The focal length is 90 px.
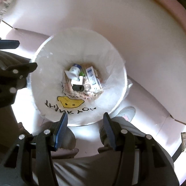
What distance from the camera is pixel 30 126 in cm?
48.6

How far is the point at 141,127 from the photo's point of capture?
48.7cm

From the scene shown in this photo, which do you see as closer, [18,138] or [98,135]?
[18,138]

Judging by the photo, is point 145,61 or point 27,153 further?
point 145,61

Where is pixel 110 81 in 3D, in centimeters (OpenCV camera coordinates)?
(6.0, -3.7, 28.8)

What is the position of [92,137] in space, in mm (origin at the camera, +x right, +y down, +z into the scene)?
(2, 271, 482)

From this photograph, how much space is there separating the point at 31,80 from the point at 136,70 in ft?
1.248

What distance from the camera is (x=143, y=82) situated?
0.381 metres

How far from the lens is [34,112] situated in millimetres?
486

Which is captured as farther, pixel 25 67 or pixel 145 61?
pixel 145 61

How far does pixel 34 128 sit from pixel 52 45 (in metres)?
0.572

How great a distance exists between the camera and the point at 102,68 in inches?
13.72

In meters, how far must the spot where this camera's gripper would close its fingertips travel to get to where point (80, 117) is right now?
0.108

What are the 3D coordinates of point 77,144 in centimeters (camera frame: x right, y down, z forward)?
(-9.2, 32.7, 48.0)

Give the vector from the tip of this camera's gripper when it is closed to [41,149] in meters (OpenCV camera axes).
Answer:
(-0.028, 0.005, -0.080)

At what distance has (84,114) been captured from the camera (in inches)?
9.63

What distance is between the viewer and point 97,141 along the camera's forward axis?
0.483 meters

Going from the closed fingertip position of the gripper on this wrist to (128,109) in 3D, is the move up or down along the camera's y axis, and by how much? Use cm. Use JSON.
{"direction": "down", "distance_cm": 5.2}

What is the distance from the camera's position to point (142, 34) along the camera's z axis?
0.501 feet

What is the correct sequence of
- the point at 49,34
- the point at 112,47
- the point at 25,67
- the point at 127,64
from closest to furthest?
the point at 25,67 → the point at 112,47 → the point at 127,64 → the point at 49,34

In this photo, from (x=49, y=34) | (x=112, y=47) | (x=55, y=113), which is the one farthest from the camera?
(x=49, y=34)

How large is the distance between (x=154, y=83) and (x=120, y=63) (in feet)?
0.826

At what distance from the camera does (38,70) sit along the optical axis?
206 mm

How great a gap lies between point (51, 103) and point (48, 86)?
6.1 centimetres

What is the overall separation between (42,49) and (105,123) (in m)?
0.232

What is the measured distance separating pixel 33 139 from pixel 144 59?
1.084 ft

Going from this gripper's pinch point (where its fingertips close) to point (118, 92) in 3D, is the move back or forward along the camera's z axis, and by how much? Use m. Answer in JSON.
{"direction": "forward", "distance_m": 0.086}
